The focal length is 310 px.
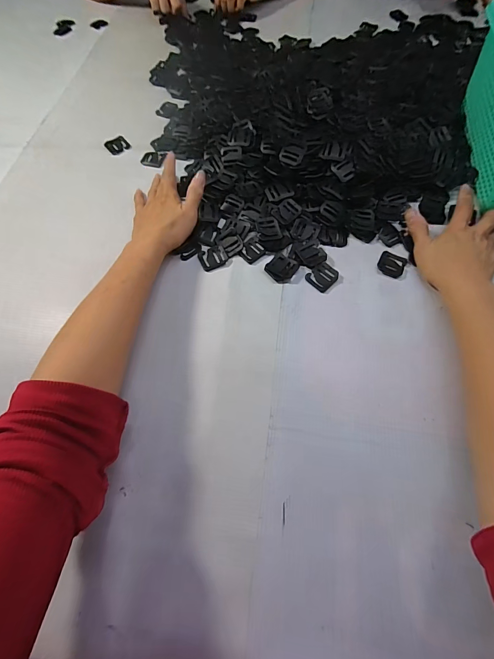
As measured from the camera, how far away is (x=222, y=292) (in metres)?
0.369

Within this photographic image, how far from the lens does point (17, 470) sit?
0.172 meters

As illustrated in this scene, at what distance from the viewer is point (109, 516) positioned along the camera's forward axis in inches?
10.47

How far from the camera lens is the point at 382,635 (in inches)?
9.29

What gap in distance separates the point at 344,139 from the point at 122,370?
1.369 ft

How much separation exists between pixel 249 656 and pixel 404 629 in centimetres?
11.6

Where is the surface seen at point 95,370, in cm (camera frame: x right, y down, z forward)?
(-12.6, 3.3, 25.1)

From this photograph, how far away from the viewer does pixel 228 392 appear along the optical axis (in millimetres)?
315

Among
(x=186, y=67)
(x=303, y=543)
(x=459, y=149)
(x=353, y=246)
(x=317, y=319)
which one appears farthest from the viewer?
(x=186, y=67)

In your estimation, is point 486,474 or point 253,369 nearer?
point 486,474

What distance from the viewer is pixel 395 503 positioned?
0.282m

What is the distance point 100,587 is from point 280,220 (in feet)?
1.364

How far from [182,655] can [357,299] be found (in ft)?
1.169

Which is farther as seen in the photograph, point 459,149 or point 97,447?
point 459,149

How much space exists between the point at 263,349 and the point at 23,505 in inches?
9.26

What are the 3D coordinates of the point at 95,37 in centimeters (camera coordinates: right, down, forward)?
(-33.0, -63.3, 65.0)

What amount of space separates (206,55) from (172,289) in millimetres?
540

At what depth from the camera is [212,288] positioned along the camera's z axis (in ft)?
1.222

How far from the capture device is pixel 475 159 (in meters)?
0.445

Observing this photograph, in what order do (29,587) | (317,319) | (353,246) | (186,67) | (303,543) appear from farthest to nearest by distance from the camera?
(186,67), (353,246), (317,319), (303,543), (29,587)

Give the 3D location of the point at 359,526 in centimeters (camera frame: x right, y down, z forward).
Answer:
(9.6, 17.0, 27.4)

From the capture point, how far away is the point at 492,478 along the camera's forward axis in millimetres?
241

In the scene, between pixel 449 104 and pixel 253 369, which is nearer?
pixel 253 369
